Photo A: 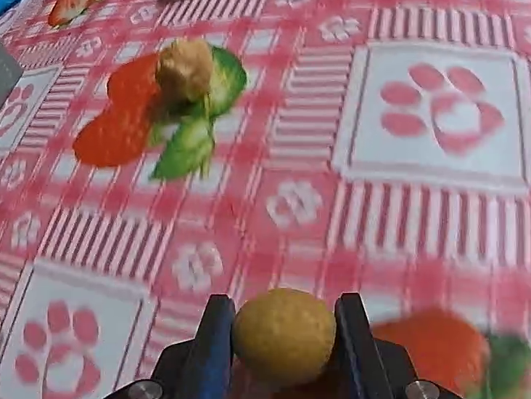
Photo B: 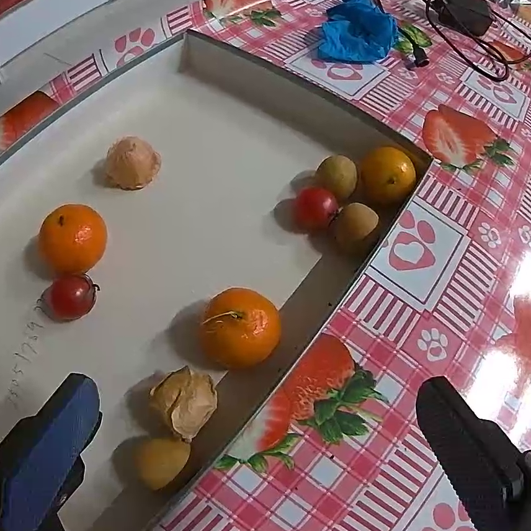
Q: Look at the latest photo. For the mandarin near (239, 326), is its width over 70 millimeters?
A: no
